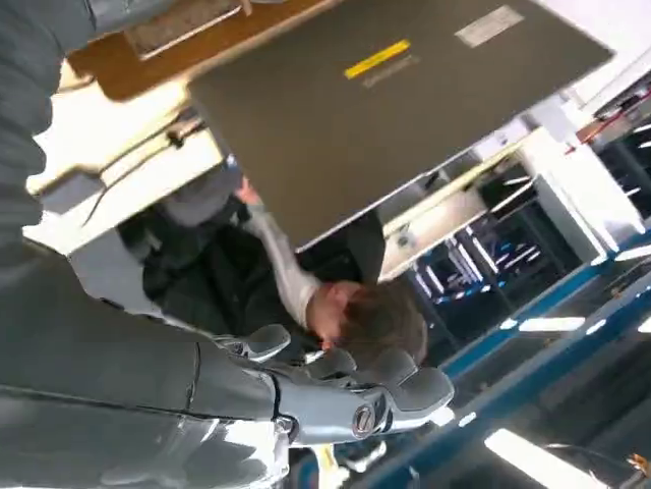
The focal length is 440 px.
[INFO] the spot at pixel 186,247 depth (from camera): 0.9 metres
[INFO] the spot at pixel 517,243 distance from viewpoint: 6.0 metres
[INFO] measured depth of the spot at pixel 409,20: 0.5 metres
